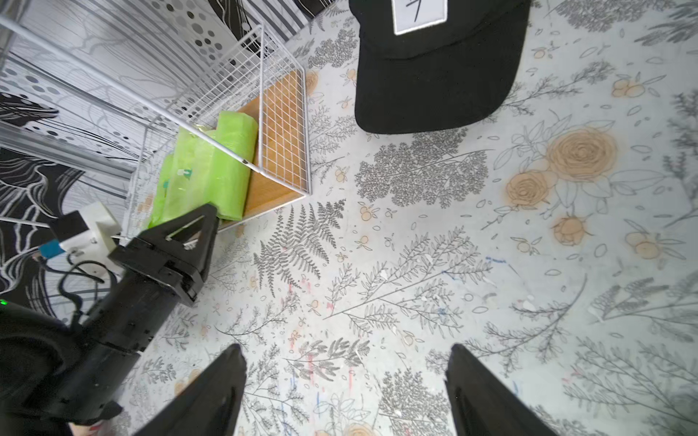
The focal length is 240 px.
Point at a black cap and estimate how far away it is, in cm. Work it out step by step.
Position in the image: (434, 76)
Endpoints: (358, 66), (517, 66)
Apparent size = 517 - 358 = 159 px
Actual size ~ 16.4 cm
Depth = focal length * actual size / apparent size = 240 * 16.4 / 159 = 24.8 cm
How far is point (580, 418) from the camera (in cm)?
15.6
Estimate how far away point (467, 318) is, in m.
0.199
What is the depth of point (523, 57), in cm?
22.1
